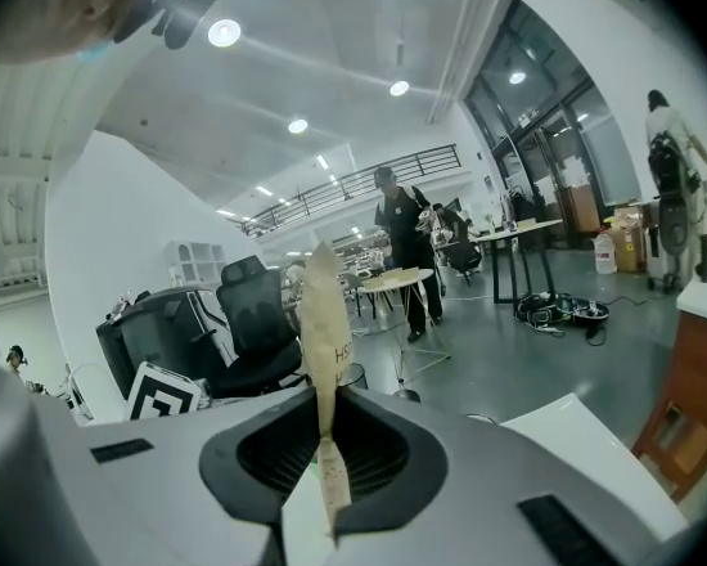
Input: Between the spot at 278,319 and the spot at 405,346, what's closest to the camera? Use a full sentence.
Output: Comparing how far the spot at 278,319 and the spot at 405,346 are from the camera, the nearer is the spot at 278,319.
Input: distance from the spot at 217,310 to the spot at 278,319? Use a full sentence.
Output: The segment joining the spot at 217,310 and the spot at 278,319 has a length of 1.6 ft.
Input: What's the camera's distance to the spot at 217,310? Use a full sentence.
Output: Looking through the camera, the spot at 217,310 is about 4.2 ft away.
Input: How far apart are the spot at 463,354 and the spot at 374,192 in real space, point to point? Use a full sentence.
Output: The direct distance between the spot at 463,354 and the spot at 374,192 works out to 18.2 ft.
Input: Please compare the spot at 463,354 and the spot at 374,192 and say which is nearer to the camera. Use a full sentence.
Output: For the spot at 463,354 versus the spot at 374,192, closer to the camera is the spot at 463,354.
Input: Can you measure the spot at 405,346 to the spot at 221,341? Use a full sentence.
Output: The vector from the spot at 405,346 to the spot at 221,341 has a length of 5.1 ft.
